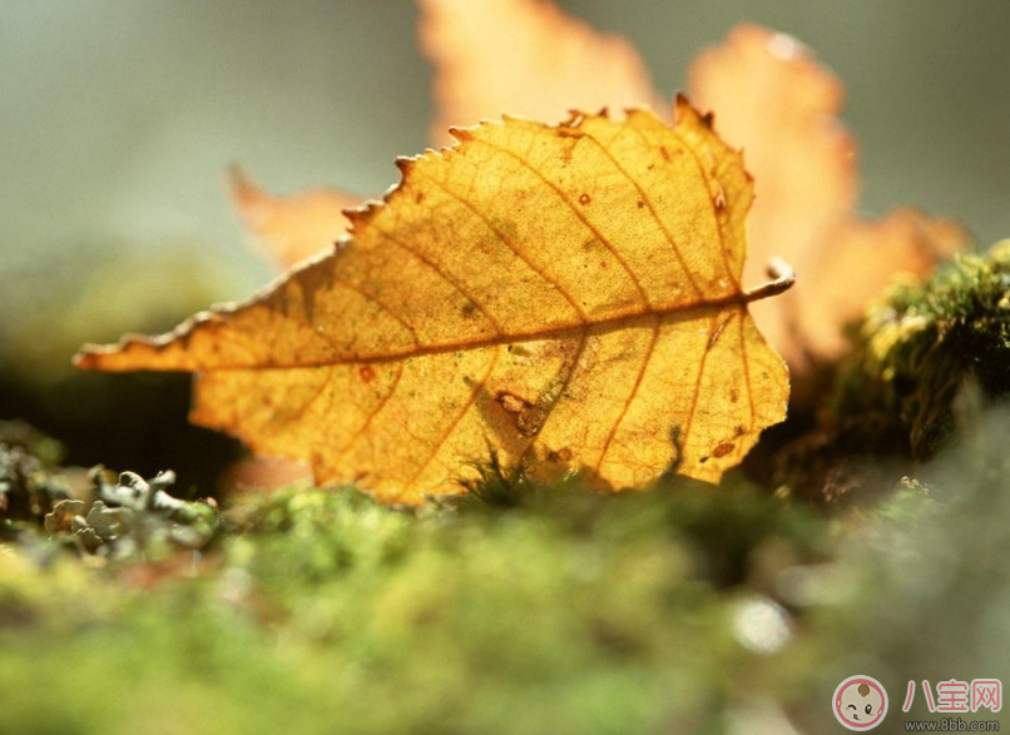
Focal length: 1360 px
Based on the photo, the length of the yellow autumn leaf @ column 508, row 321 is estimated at 7 cm.
